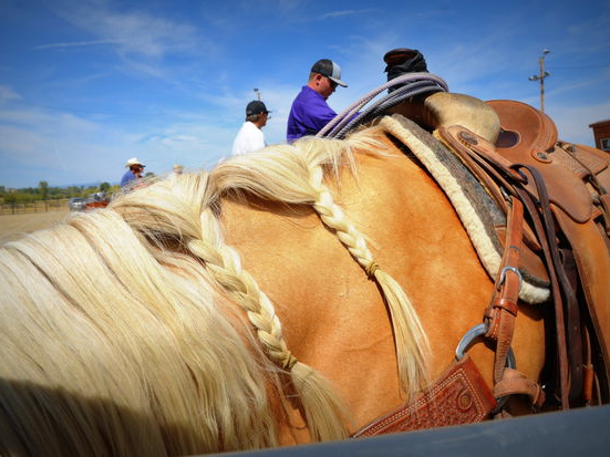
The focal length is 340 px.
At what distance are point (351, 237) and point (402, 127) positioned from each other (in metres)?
0.56

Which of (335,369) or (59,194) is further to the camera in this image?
(59,194)

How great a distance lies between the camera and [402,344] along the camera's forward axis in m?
0.87

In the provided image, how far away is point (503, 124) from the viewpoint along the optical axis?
182 centimetres

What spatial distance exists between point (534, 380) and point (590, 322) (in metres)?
0.31

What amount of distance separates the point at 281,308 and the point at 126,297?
1.10ft

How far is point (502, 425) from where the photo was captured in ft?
1.18

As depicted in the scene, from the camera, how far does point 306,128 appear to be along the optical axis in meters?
2.79

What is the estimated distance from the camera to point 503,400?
973mm

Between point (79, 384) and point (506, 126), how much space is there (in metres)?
2.04

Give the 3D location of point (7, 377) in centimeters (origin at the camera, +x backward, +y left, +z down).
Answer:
(-57, 51, 25)

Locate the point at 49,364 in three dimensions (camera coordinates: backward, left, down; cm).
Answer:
(-60, 46, 24)

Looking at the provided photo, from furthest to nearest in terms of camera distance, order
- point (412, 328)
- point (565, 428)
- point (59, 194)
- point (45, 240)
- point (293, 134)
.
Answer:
point (59, 194)
point (293, 134)
point (412, 328)
point (45, 240)
point (565, 428)

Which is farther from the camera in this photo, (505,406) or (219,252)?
(505,406)

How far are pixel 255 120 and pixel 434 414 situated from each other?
3.80 metres

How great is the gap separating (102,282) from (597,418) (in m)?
0.79

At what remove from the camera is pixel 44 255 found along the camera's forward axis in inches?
27.6

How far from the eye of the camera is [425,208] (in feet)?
3.52

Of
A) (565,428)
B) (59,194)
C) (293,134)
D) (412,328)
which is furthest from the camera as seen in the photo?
(59,194)

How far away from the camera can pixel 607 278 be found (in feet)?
4.10

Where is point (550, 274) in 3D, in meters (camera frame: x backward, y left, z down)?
(-1.09, -0.77, 0.15)

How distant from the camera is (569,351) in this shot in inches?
43.9

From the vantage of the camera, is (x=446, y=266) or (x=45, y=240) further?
(x=446, y=266)
